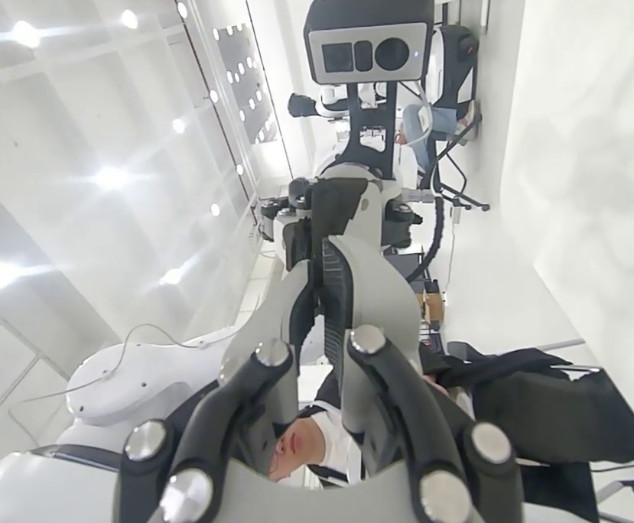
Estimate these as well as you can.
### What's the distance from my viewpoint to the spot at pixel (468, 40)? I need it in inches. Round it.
Around 93 in.

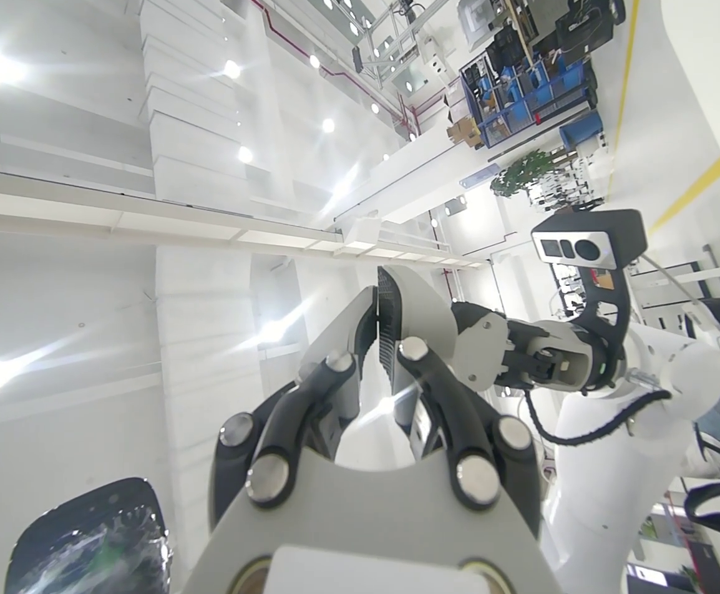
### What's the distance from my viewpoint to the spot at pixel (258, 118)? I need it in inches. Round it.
Around 184 in.

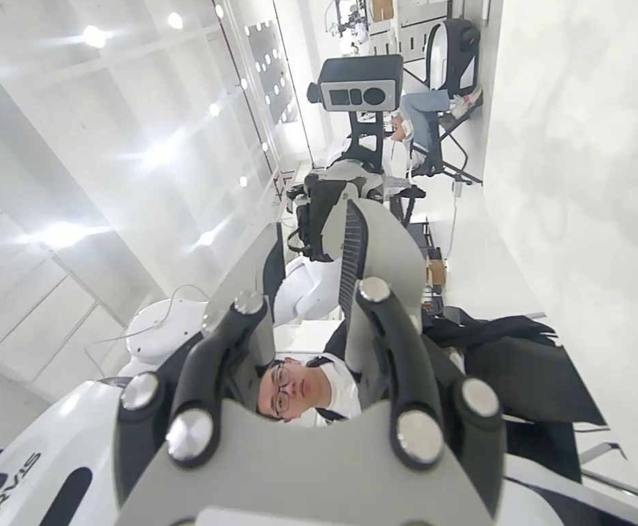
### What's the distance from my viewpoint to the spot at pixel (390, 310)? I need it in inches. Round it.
Around 3 in.

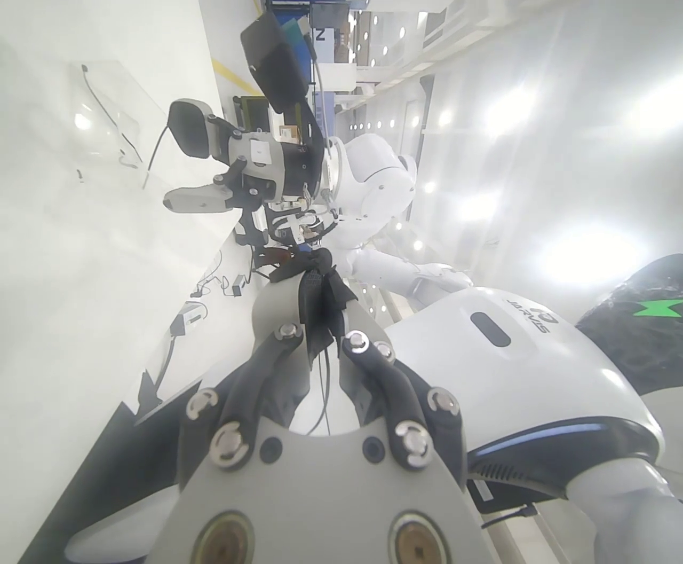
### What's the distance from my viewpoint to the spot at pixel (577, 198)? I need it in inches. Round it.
Around 114 in.

